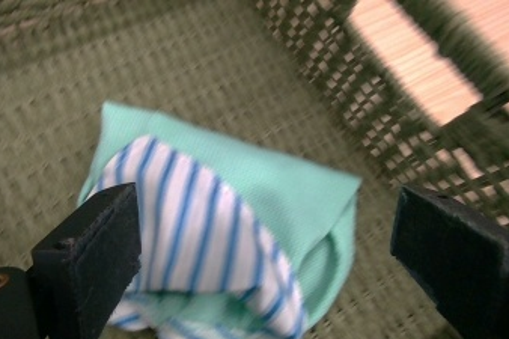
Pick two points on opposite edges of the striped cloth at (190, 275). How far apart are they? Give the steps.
Physical size: about 8.6 cm
Edge pixels: (158, 335), (236, 192)
Size in the image = sqrt((236 - 158)^2 + (335 - 192)^2) = 163 px
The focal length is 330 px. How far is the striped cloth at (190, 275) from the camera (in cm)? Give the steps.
Distance from the camera = focal length * physical size / size in the image = 330 * 8.6 / 163 = 17.4 cm
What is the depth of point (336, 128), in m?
0.243
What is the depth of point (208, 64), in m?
0.253
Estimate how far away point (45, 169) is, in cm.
21.7
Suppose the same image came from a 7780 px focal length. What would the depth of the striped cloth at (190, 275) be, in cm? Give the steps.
Distance from the camera = focal length * physical size / size in the image = 7780 * 8.6 / 163 = 410.5 cm
